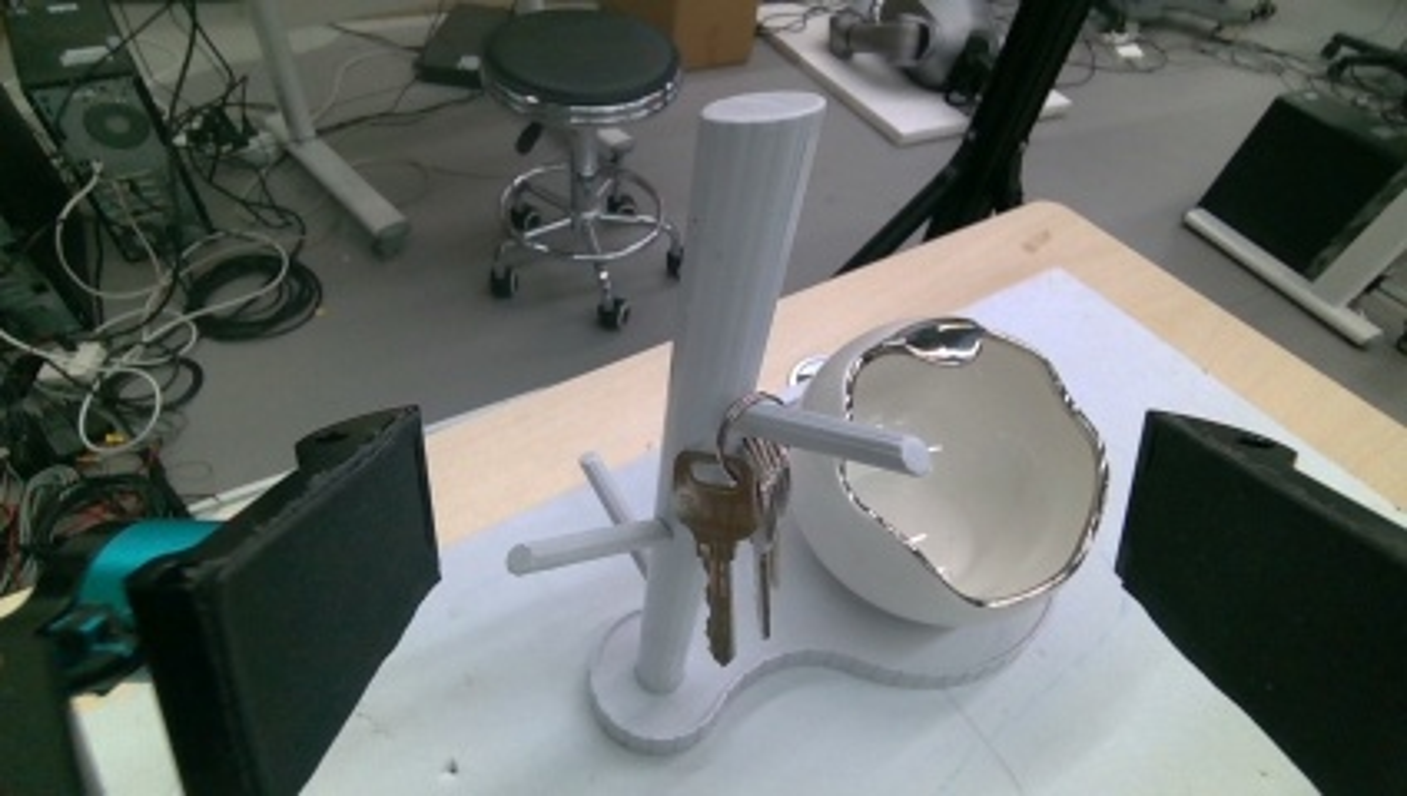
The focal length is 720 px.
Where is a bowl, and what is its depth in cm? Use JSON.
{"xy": [954, 542], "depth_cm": 34.5}
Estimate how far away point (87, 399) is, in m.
1.10
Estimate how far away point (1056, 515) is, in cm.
31.4
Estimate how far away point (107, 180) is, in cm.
123.1
